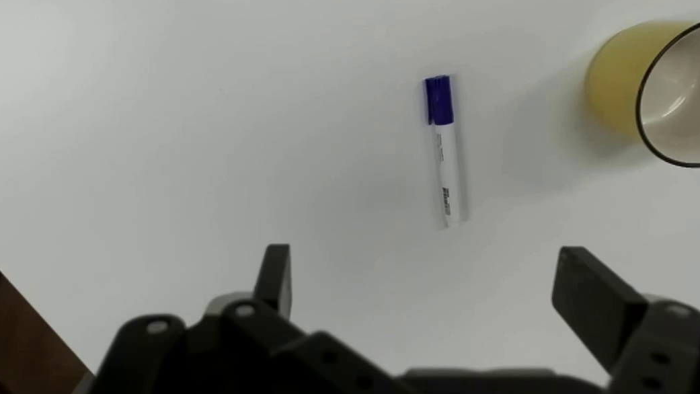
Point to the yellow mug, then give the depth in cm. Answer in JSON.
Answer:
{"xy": [670, 91], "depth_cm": 40.4}

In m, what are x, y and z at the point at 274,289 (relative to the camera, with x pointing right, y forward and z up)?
(-0.019, 0.126, -0.024)

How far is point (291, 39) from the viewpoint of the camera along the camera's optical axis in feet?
1.276

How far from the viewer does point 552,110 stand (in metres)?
0.415

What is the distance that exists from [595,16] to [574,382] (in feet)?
1.212

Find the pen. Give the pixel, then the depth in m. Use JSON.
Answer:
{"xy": [446, 152], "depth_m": 0.414}

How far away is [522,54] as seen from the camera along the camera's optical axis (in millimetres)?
397

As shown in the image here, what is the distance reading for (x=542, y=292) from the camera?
0.483 m

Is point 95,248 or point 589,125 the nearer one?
point 589,125

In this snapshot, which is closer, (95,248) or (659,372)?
(659,372)

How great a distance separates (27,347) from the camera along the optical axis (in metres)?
1.383

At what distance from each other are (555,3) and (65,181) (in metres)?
0.432

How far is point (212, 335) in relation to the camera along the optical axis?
4.39 inches

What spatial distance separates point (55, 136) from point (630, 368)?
0.451 m

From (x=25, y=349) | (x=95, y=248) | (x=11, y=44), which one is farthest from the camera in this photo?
(x=25, y=349)

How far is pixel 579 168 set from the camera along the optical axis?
435mm

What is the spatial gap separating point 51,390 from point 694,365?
5.724 feet

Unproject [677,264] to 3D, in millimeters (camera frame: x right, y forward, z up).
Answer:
(307, 474, -64)

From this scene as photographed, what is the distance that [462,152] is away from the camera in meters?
0.427
